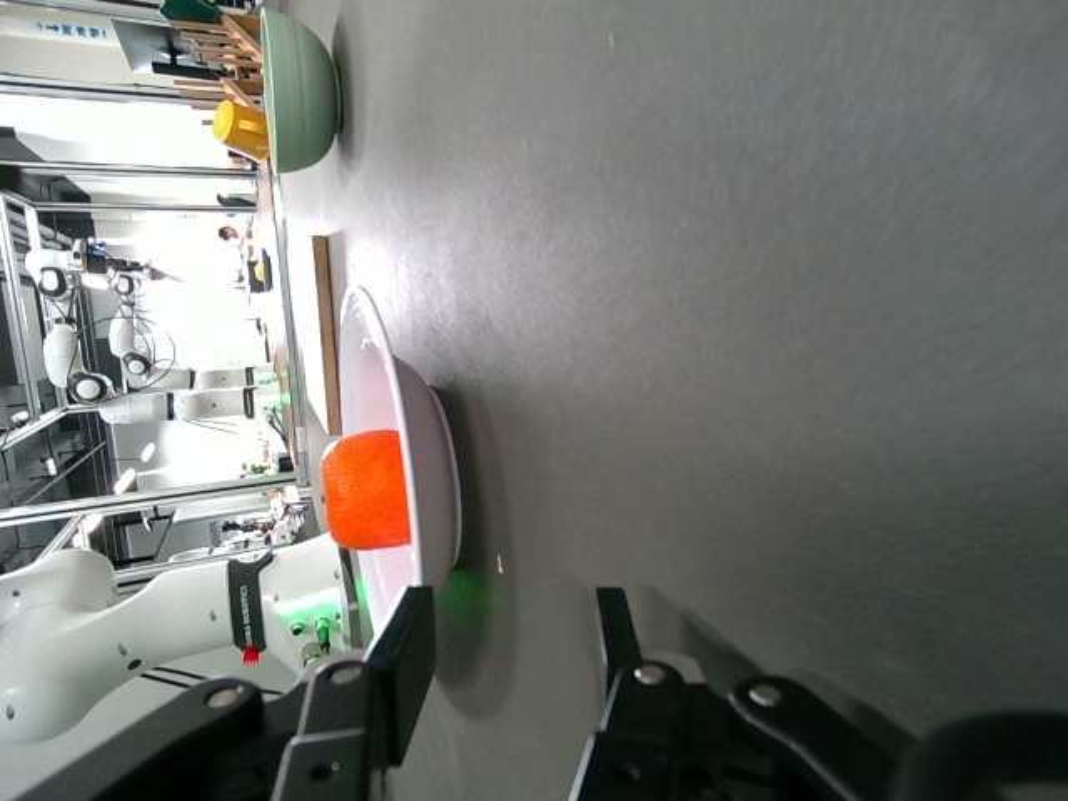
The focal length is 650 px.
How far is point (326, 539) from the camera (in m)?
0.89
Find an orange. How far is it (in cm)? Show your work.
Location: (367, 491)
Endpoints: (358, 432), (371, 550)
Size in pixels = sqrt((371 - 358)**2 + (550 - 432)**2) = 119 px
Physical size ~ 6.1 cm
Depth = focal length * physical size / size in pixels = 650 * 6.1 / 119 = 33.3 cm
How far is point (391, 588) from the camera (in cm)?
39.1
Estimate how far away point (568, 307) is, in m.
0.19
